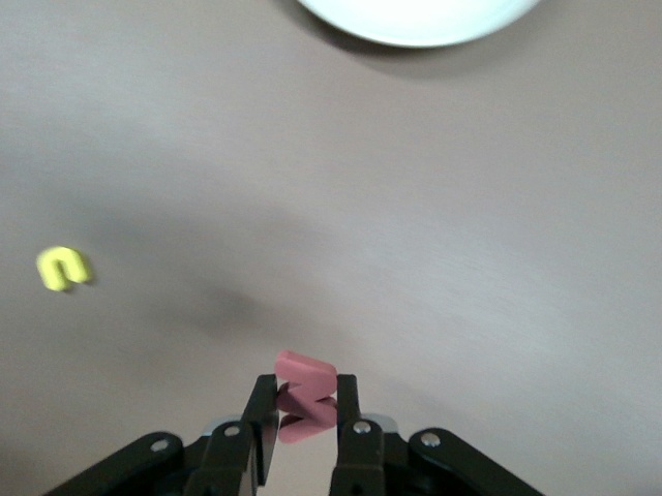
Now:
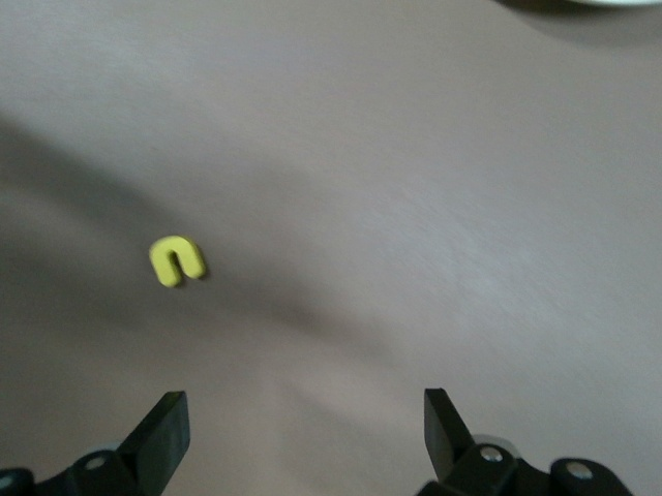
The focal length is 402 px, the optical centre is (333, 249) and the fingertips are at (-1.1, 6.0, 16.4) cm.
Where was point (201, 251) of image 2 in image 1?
[87, 260]
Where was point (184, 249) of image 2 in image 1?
[70, 258]
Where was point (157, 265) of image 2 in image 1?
[43, 271]
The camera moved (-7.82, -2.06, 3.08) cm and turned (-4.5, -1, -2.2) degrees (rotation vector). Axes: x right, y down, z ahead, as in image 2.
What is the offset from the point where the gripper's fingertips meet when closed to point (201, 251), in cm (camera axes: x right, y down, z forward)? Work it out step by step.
Same point in image 1: (87, 260)
Lens distortion: small
With the camera's turn undone = (87, 260) rotated by (4.5, 1, 2.2) degrees = (96, 219)
Shift in x = 96 - 201 = -105 px
Pixels from centre = 96 - 333 = -237 px
Depth = (focal length * move right - pixels from centre * move ahead) / shift = (402 * (-7.82) - (-237) * 3.08) / (-105) = (-3143.64 - (-729.96)) / (-105) = -2413.68 / (-105) = 23.0 cm
Right of the camera = (x - centre x) * depth / focal length = (201 - 333) * 23.0 / 402 = -7.6 cm
Down from the camera = (y - centre y) * depth / focal length = (251 - 249) * 23.0 / 402 = 0.1 cm
From the fingertips = (right, down, depth) - fingertips = (-7.6, 0.1, 23.0) - (-1.1, 6.0, 16.4) = (-6.5, -5.9, 6.6) cm
Is that point where the fingertips would close? no
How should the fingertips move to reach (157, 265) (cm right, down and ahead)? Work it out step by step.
Same point in image 1: (43, 271)
Lens distortion: small
With the camera's turn undone = (43, 271) rotated by (4.5, 1, 2.2) degrees = (54, 228)
Shift in x = 54 - 157 = -103 px
Pixels from centre = 54 - 333 = -279 px
Depth = (focal length * move right - pixels from centre * move ahead) / shift = (402 * (-7.82) - (-279) * 3.08) / (-103) = (-3143.64 - (-859.32)) / (-103) = -2284.32 / (-103) = 22.2 cm
Right of the camera = (x - centre x) * depth / focal length = (157 - 333) * 22.2 / 402 = -9.7 cm
Down from the camera = (y - centre y) * depth / focal length = (265 - 249) * 22.2 / 402 = 0.9 cm
From the fingertips = (right, down, depth) - fingertips = (-9.7, 0.9, 22.2) - (-1.1, 6.0, 16.4) = (-8.6, -5.1, 5.8) cm
Is that point where the fingertips would close? no
